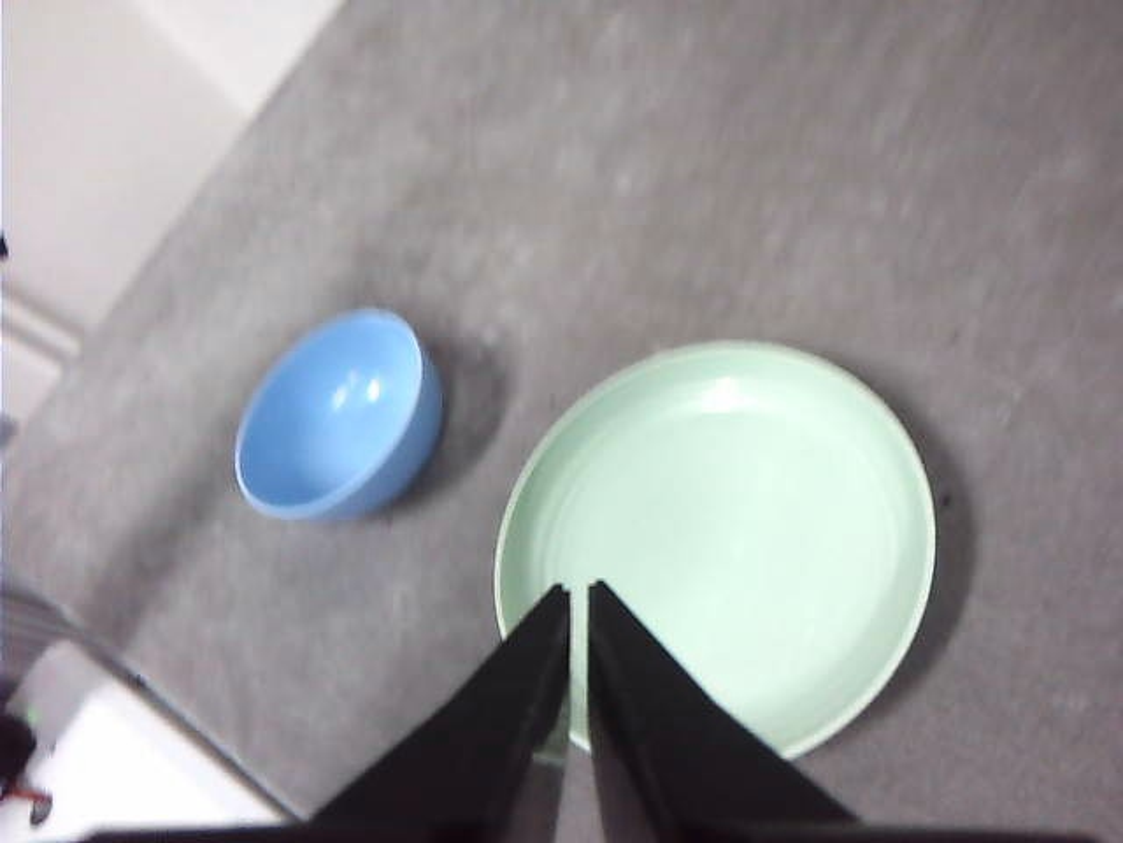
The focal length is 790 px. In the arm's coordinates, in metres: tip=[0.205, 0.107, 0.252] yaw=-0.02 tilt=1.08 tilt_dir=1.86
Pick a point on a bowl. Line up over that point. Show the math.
Bowl: pixel (337, 417)
Where the gripper would land: (882, 833)
Error right in the picture ≈ -0.285 m
Error up in the picture ≈ 0.257 m
Picture right, in the arm's axes = (cos(yaw), sin(yaw)) = (cos(-0.02), sin(-0.02)) = (1.000, -0.020)
Picture up, in the arm's axes = (-sin(yaw), cos(yaw)) = (0.020, 1.000)
Move = error right * picture right + error up * picture up = -0.285 * (1.000, -0.020) + 0.257 * (0.020, 1.000) = (-0.280, 0.263) m
Goal = tip + move = (0.205, 0.107) + (-0.280, 0.263) = (-0.075, 0.370) m
Length of the move = sqrt((-0.280)^2 + 0.263^2) = 0.384 m
Lined up already (within 0.02 m)? 0.384 >= 0.02, so no
